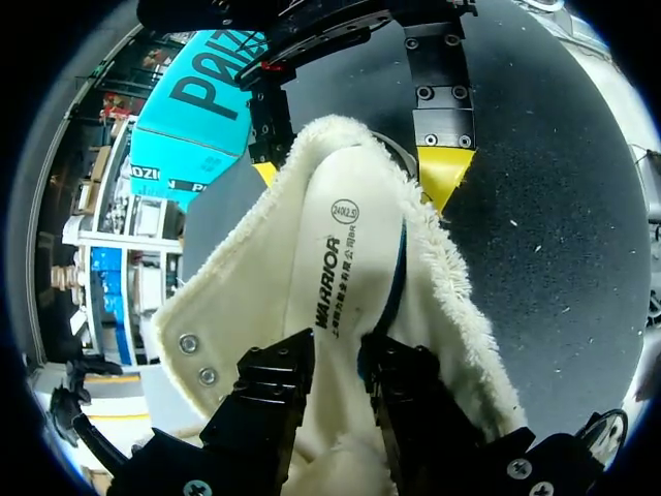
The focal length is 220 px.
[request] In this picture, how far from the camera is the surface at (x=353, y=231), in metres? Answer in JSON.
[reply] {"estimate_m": 0.096}
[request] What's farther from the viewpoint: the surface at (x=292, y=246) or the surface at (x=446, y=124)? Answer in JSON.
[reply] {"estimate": "surface at (x=292, y=246)"}
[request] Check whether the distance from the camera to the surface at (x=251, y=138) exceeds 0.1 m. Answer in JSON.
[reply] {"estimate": true}
